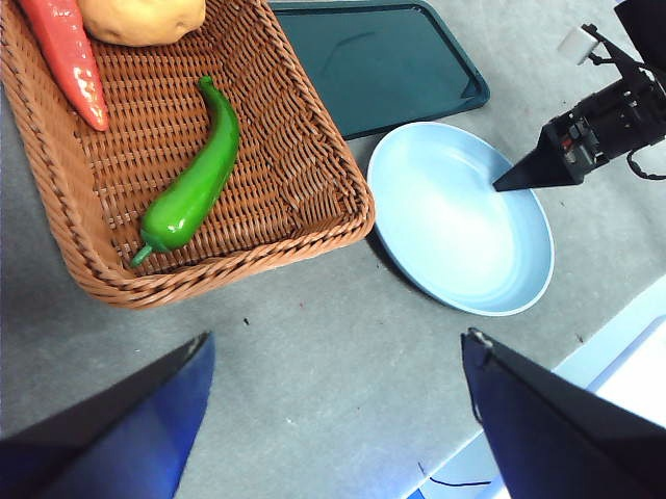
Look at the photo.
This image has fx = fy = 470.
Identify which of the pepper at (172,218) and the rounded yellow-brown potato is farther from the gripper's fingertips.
The rounded yellow-brown potato.
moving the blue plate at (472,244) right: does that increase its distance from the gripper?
Yes.
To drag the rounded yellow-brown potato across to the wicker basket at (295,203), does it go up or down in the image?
Down.
